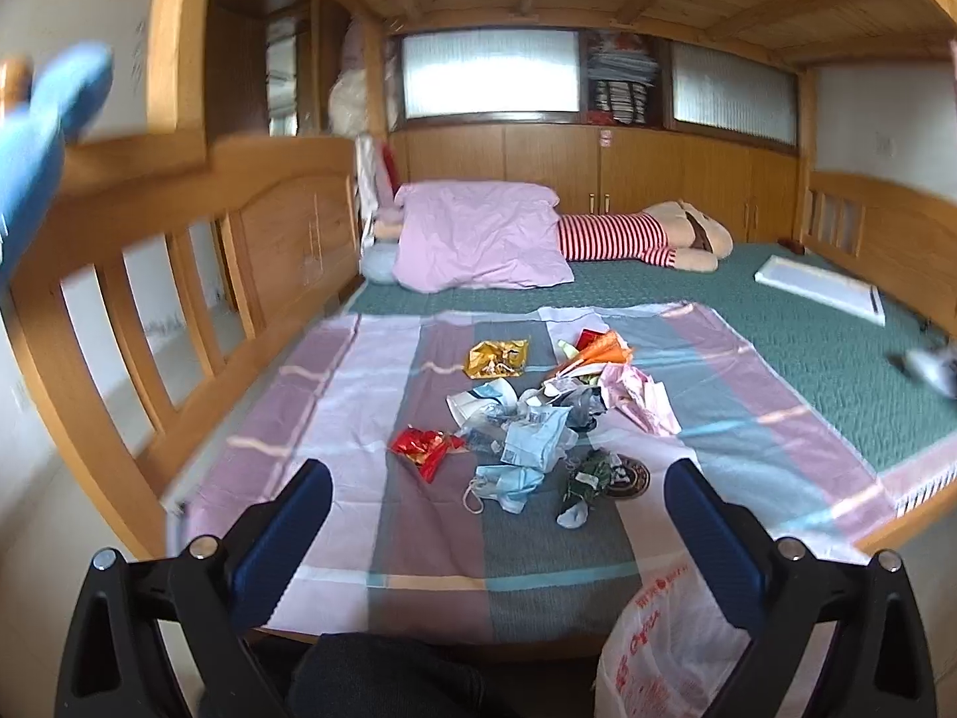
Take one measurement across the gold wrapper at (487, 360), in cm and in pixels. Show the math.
True size ≈ 10.4 cm
Edges: (464, 361), (527, 359)
Size in pixels = √((527 - 464)² + (361 - 359)²) = 63 px
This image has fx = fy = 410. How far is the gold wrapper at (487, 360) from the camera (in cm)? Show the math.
Depth = focal length × true size / size in pixels = 410 × 10.4 / 63 = 67.7 cm
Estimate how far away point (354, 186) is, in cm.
116.5
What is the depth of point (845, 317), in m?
0.877
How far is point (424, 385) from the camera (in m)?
0.671
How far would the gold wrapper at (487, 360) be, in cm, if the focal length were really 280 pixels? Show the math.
Depth = focal length × true size / size in pixels = 280 × 10.4 / 63 = 46.2 cm
